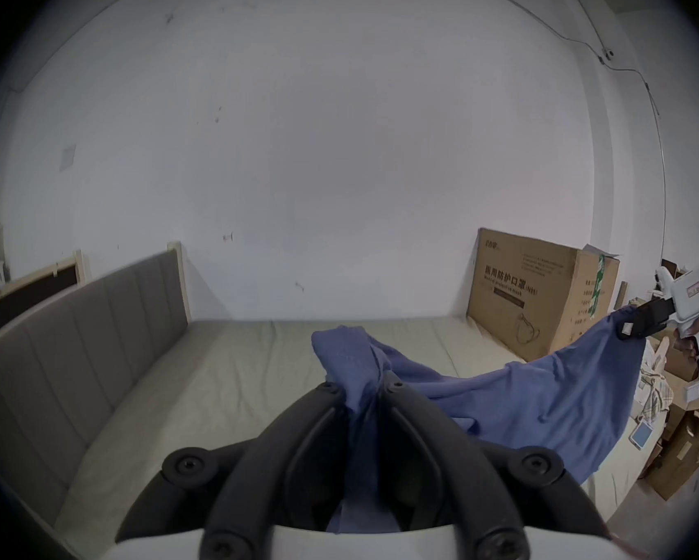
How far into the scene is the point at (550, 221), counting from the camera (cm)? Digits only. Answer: 119.5
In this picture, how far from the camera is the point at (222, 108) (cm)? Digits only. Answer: 77.4
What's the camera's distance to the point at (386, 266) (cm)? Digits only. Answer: 110.4
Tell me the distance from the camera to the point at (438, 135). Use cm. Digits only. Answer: 95.0
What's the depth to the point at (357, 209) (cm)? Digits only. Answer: 100.8
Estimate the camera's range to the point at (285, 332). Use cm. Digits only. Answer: 98.0
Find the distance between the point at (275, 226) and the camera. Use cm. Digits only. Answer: 97.7
